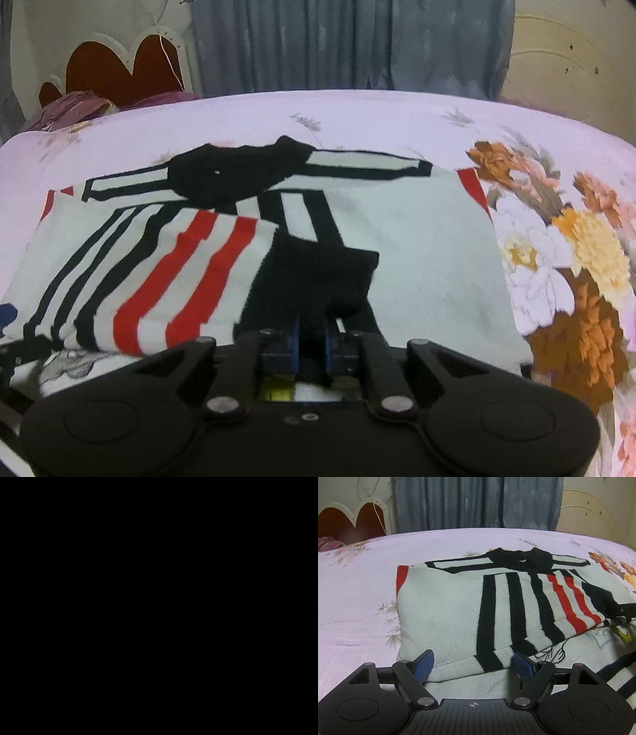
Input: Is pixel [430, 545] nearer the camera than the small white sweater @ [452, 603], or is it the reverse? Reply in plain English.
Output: The small white sweater @ [452, 603], by the look of it.
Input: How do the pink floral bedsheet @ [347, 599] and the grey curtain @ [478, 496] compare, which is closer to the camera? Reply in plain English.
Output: Should be the pink floral bedsheet.
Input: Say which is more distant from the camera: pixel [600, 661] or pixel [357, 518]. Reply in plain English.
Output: The more distant is pixel [357, 518].
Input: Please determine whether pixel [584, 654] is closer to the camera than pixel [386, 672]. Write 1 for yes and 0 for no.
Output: 0
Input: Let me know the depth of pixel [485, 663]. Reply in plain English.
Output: Pixel [485, 663] sits about 144 mm away.
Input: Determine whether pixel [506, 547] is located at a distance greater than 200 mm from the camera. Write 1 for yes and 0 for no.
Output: 1
